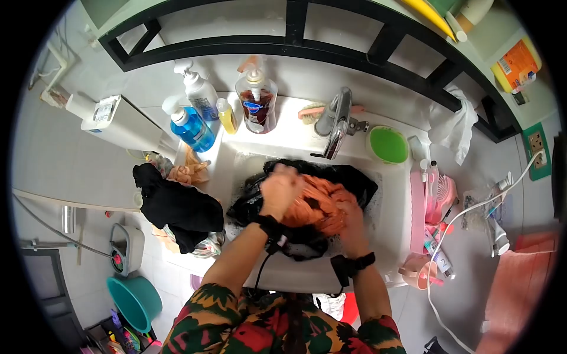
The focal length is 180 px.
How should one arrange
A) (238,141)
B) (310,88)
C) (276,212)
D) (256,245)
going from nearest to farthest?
(256,245)
(276,212)
(310,88)
(238,141)

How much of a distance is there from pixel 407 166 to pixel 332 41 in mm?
419

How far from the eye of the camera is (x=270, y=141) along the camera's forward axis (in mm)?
476

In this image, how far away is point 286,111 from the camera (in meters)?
0.47

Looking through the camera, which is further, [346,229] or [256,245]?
[346,229]

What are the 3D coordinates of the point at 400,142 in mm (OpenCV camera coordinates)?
(330, -100, 461)

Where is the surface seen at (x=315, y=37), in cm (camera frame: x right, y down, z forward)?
(4.6, -24.4, 24.8)

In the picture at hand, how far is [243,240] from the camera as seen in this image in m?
0.32

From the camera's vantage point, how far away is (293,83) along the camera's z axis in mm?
408

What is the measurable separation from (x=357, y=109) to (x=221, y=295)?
523 millimetres

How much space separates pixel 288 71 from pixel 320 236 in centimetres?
44.9

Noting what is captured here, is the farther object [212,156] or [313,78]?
[212,156]

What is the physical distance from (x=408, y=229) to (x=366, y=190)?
0.19m

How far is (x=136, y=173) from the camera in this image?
0.993ft

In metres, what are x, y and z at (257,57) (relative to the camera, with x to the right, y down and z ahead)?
(-0.052, -0.191, 0.243)

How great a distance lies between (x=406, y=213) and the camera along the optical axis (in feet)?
1.47

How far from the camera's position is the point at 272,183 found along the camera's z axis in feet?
1.35

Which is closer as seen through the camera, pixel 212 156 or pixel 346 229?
pixel 346 229

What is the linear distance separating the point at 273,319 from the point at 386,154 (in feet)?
1.56

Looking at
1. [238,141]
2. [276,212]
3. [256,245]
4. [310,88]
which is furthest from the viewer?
[238,141]

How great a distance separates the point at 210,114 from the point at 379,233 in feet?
2.02

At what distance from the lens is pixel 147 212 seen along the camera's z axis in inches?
10.89

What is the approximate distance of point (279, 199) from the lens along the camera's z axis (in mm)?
392
